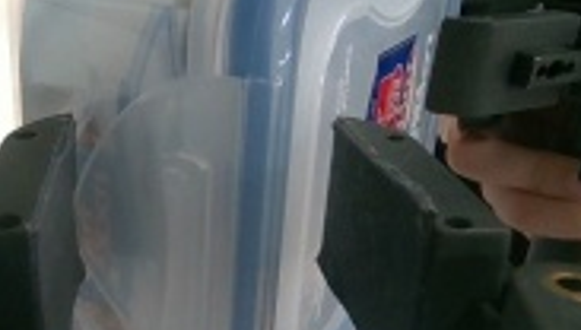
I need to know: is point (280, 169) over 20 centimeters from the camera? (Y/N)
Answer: N
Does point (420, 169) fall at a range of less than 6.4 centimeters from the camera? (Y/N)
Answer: N
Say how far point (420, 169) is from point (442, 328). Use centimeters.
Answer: My estimate is 2.1 centimeters.
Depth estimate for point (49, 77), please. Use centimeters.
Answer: About 11.7 centimeters.
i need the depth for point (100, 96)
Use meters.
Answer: It's roughly 0.112 meters from the lens.
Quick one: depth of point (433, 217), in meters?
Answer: It's roughly 0.082 meters from the lens.
